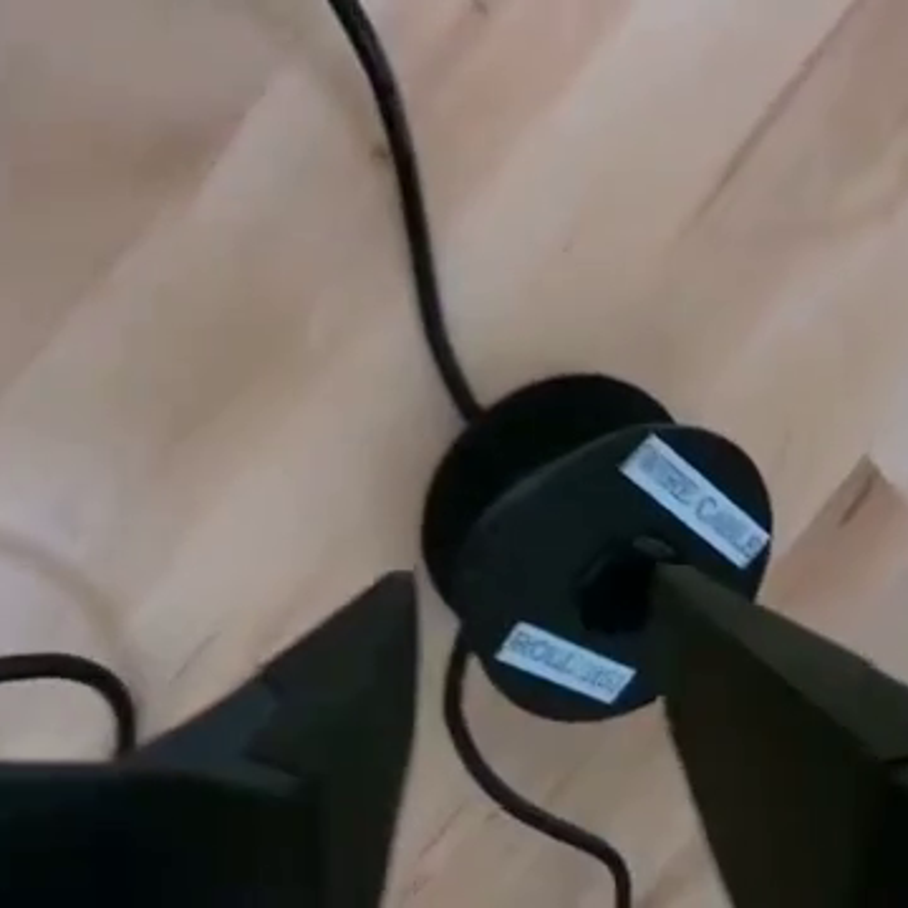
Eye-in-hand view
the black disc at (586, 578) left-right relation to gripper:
right
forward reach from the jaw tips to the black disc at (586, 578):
5 cm
